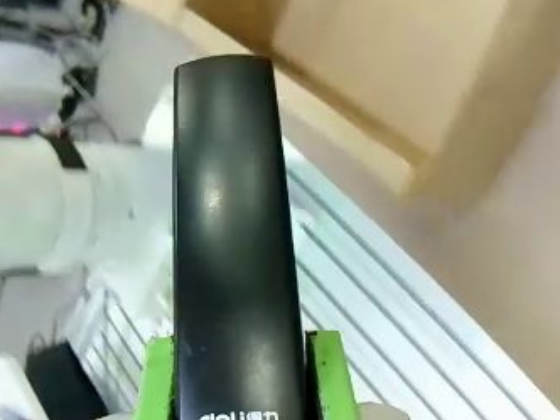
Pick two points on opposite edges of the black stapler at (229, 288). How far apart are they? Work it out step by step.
Physical size ≈ 2.7 cm
Opposite edges: (175, 290), (298, 286)
Apparent size = √((298 - 175)² + (290 - 286)²) = 123 px
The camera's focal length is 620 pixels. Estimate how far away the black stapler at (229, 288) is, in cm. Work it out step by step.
Distance = focal length × physical size / apparent size = 620 × 2.7 / 123 = 13.6 cm
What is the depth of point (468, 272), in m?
0.32
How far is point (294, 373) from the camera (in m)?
0.13
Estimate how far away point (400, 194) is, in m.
0.26
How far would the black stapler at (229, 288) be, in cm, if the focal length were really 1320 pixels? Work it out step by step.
Distance = focal length × physical size / apparent size = 1320 × 2.7 / 123 = 29.0 cm
